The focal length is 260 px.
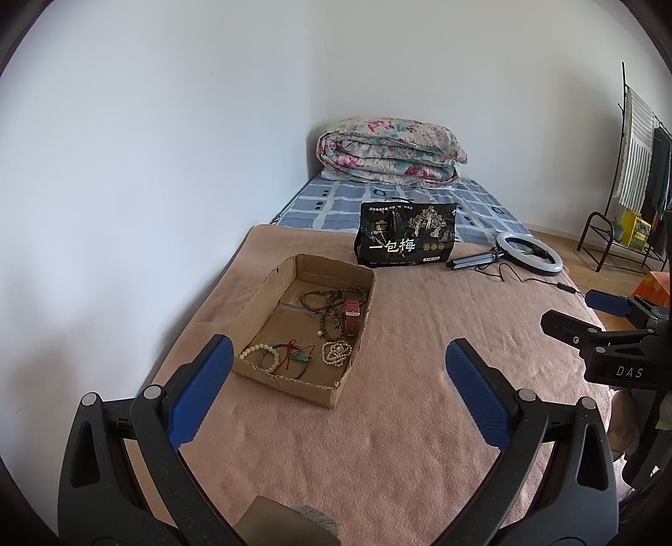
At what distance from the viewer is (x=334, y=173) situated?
121.9 cm

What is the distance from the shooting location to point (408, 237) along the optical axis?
57.0 cm

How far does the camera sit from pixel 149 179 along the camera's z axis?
0.303 meters

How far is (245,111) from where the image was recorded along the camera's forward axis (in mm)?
548

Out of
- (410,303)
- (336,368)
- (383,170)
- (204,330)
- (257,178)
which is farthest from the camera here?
(383,170)

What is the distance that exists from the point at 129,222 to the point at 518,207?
217.4 cm

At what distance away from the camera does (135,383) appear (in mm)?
284

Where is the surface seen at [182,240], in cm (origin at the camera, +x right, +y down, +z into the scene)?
(-28.2, -4.5, 41.0)

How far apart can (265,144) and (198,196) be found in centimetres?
35.4

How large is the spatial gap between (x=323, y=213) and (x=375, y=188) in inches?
14.85

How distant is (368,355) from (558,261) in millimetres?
717

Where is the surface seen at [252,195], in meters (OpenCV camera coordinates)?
(-0.235, -0.194, 0.679)

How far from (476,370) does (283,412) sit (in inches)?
11.55

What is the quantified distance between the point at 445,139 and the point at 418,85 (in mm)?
612

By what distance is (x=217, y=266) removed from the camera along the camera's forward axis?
1.768 ft

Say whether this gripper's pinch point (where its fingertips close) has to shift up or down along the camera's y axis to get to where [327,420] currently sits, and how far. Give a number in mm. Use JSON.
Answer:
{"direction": "down", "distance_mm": 165}

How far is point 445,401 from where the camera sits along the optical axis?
308mm

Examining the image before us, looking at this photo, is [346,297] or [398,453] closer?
[398,453]

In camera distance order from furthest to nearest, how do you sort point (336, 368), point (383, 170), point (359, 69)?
point (359, 69) > point (383, 170) > point (336, 368)

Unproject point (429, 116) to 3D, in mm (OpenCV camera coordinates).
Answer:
(599, -961, 1407)

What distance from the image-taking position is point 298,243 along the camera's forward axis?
0.661m

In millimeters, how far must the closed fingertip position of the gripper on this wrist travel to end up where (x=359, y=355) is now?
277

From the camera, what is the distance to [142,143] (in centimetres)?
26.8

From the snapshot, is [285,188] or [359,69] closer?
[285,188]

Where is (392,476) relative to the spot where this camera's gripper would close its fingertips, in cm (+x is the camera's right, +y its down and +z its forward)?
(6.5, 21.4, 9.4)

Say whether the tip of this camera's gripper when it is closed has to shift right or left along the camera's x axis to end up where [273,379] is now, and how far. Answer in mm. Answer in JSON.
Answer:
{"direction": "left", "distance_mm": 77}

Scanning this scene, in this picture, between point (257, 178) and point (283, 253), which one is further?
point (257, 178)
